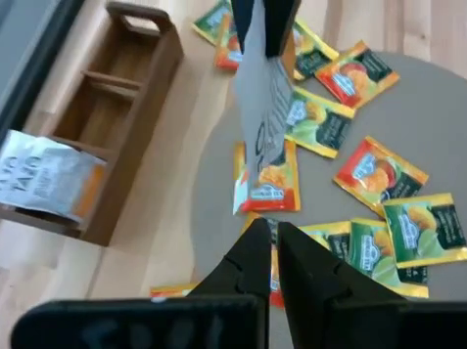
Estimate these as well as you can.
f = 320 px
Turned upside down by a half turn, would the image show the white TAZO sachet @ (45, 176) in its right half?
yes

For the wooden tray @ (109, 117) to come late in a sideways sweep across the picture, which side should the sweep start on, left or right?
right

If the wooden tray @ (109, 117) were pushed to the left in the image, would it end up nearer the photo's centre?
no

